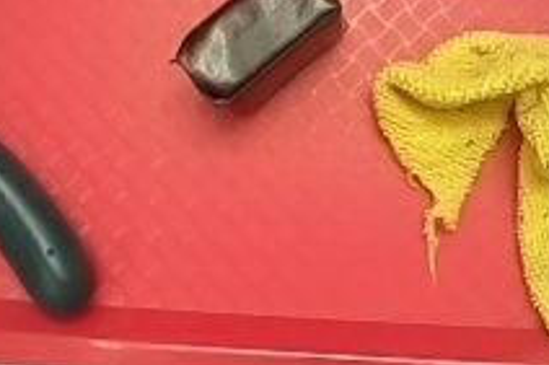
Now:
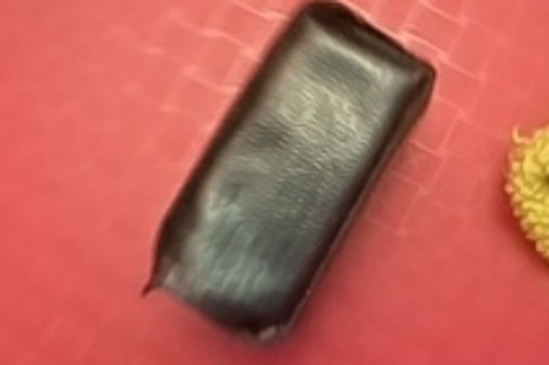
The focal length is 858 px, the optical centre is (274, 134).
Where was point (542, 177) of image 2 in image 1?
[389, 84]
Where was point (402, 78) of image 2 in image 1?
[324, 5]
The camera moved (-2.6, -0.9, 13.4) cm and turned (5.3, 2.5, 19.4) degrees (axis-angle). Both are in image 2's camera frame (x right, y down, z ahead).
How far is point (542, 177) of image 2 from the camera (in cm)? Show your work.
Same point in image 1: (389, 84)
Lens distortion: small
Without the rotation = (389, 84) rotated by (-5.3, -2.5, -19.4) degrees = (342, 133)
Parallax in x = 342 - 542 = -200 px
Pixels from centre = 342 - 274 = 68 px
Depth = (focal length * move right - pixels from centre * move ahead) / parallax = (858 * (-2.6) - 68 * 13.4) / (-200) = (-2230.8 - 911.2) / (-200) = -3142 / (-200) = 15.7 cm
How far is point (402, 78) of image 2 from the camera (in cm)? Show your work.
Same point in image 1: (324, 5)
Lens distortion: small
Without the rotation = (324, 5) rotated by (-5.3, -2.5, -19.4) degrees = (255, 81)
Parallax in x = 255 - 402 = -147 px
Pixels from centre = 255 - 274 = -19 px
Depth = (focal length * move right - pixels from centre * move ahead) / parallax = (858 * (-2.6) - (-19) * 13.4) / (-147) = (-2230.8 - (-254.6)) / (-147) = -1976.2 / (-147) = 13.4 cm
